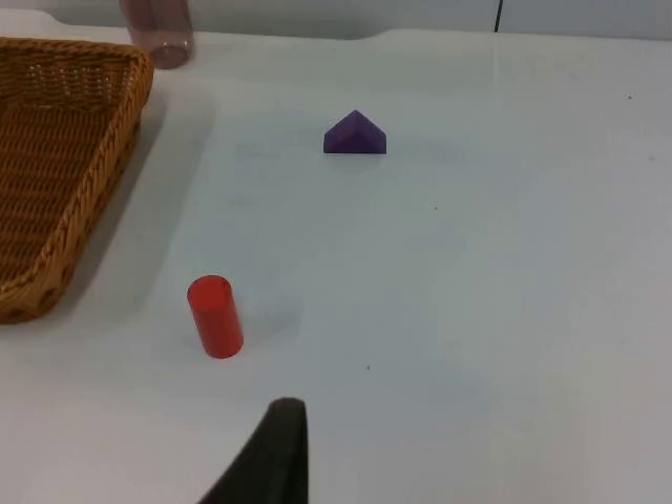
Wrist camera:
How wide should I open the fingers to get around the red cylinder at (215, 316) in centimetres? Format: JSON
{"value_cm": 2.8}
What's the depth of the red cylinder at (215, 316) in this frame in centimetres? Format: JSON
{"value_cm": 40.5}
